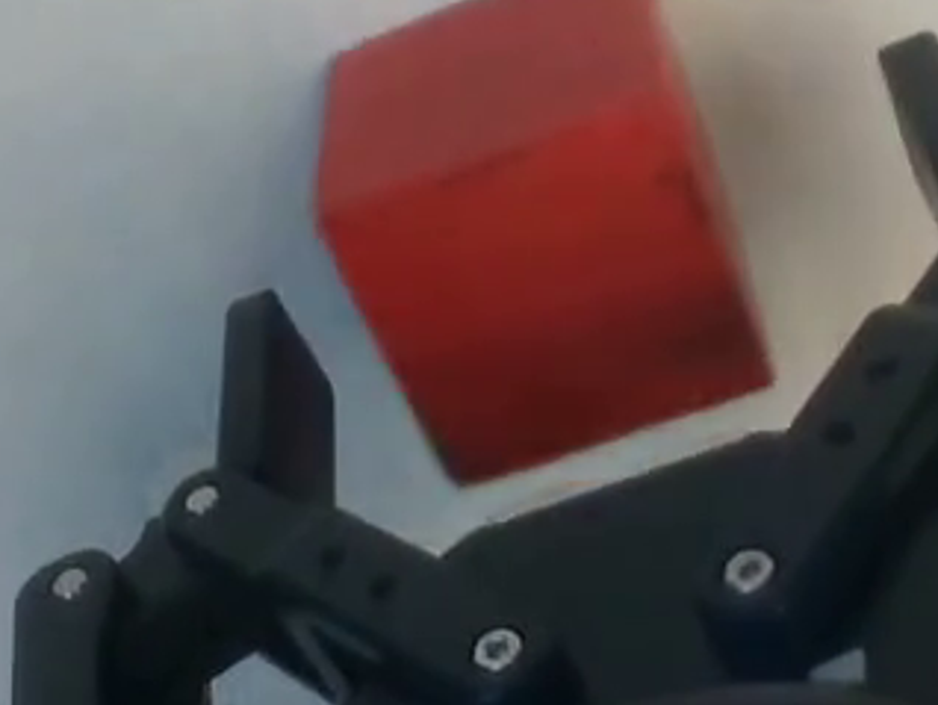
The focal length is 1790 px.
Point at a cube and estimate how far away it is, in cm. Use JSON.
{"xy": [541, 207], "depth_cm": 22.7}
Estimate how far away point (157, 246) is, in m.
0.292
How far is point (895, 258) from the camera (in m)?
0.286
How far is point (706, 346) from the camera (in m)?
0.238
